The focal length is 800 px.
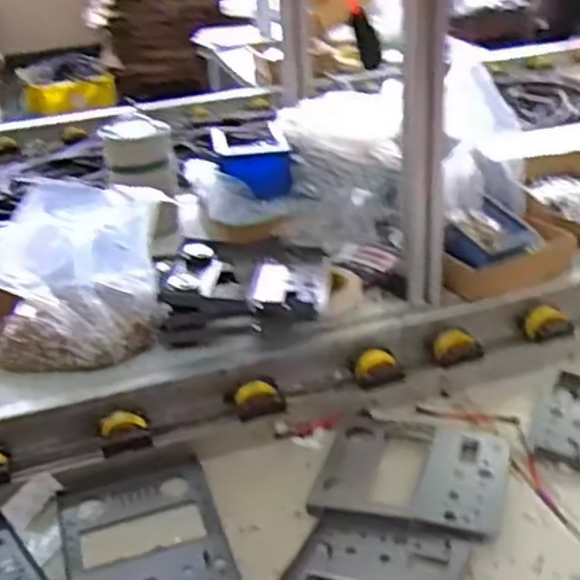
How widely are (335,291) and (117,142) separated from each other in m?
0.415

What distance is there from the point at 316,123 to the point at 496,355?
0.473 metres

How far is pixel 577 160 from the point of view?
4.254 feet

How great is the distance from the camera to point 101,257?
0.875 m

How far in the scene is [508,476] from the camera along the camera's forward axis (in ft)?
2.623

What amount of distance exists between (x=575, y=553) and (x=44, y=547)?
0.498m

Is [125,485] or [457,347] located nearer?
[125,485]

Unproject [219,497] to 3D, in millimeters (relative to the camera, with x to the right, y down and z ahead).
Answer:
(-72, 210, 801)

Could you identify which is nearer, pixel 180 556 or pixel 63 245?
pixel 180 556

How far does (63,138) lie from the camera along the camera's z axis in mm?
1684

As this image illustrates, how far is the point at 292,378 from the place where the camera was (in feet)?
3.026

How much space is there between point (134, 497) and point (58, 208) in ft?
0.993

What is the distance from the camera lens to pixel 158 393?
0.882m

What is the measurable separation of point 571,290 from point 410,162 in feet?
1.010

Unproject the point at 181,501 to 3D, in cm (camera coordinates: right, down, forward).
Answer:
(-11.0, 21.5, 80.6)

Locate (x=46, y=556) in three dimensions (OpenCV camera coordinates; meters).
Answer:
(-0.230, 0.252, 0.753)

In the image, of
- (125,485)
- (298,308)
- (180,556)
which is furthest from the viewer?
(298,308)

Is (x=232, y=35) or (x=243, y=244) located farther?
(x=232, y=35)

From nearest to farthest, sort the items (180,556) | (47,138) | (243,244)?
1. (180,556)
2. (243,244)
3. (47,138)

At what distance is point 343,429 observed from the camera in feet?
2.927

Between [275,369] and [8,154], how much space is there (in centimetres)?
108.3

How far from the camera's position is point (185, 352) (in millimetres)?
932

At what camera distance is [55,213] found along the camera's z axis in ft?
2.720
